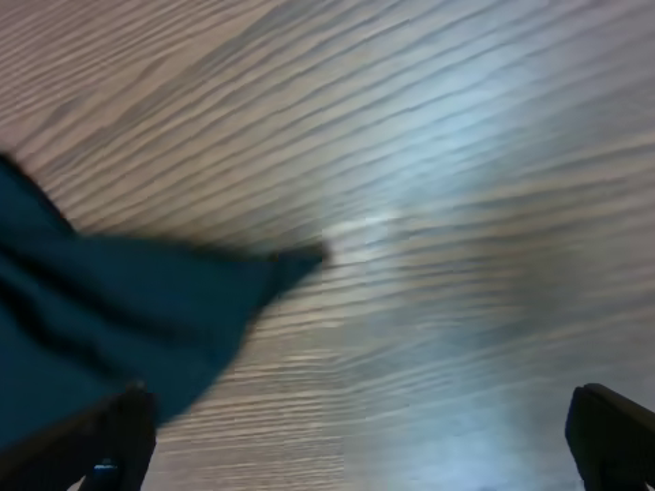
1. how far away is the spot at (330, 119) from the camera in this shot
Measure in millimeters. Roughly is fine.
233 millimetres
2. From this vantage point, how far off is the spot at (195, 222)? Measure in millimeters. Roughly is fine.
270 millimetres
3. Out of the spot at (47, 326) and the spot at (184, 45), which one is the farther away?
the spot at (47, 326)
